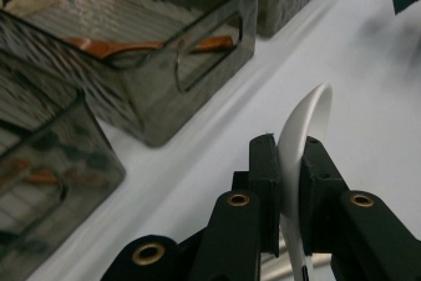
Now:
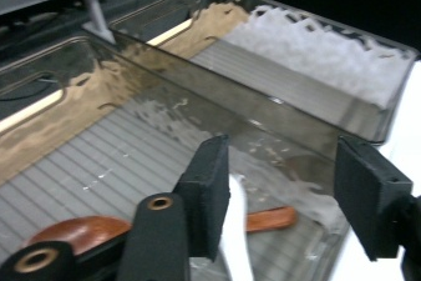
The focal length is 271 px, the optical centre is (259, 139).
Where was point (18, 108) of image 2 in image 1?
out of view
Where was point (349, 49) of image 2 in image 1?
out of view
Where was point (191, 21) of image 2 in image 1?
out of view
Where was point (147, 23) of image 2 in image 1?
out of view
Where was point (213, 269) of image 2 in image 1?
hidden
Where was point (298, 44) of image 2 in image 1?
out of view
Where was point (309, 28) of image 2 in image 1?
out of view
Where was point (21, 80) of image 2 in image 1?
out of view
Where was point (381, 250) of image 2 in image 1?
on the gripper
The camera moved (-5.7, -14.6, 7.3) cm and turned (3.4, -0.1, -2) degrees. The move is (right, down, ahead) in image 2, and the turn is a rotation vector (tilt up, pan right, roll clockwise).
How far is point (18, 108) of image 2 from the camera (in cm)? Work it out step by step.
Match in image 1: out of view, so can't triangulate
Estimated depth ~ 21.6 cm
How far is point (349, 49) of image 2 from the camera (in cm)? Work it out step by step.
Match in image 1: out of view, so can't triangulate
Estimated depth ~ 30.0 cm
